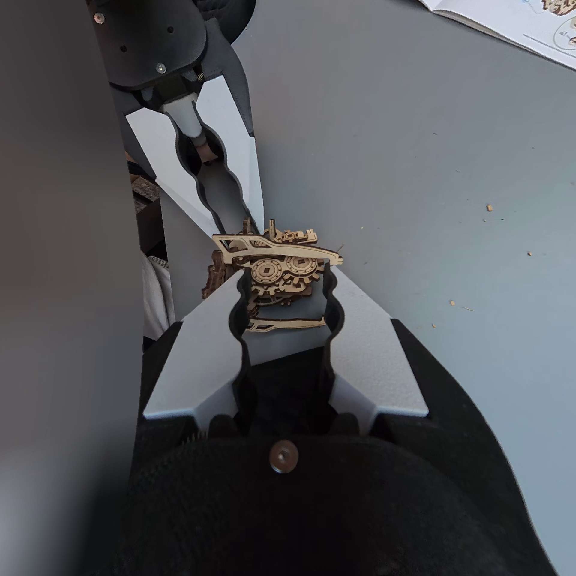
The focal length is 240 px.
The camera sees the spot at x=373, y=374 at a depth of 71 millimeters.
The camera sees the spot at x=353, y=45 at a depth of 213 millimeters.
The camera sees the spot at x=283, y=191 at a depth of 219 millimeters.
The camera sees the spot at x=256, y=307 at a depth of 160 millimeters.
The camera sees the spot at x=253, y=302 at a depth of 157 millimeters.
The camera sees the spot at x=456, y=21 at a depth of 178 millimeters.
